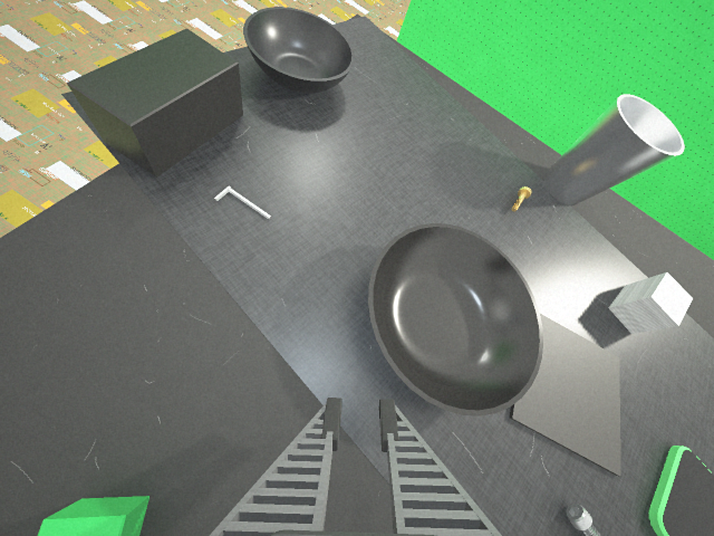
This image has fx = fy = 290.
[INFO] direct distance the block located at [162, 99]–the bowl located at [455, 319]: 10 in
[INFO] the bowl located at [455, 319] distance from lens: 9 in
[INFO] relative depth the spot at [649, 68] wrt the spot at [450, 335]: 8 in
[INFO] true distance the bolt located at [581, 519] to the spot at [257, 117]: 14 in
[INFO] camera depth of the tile located at [575, 398]: 9 in
[INFO] farther object (the spot at [177, 338] | the hex key located at [242, 199]): The hex key located at [242, 199]
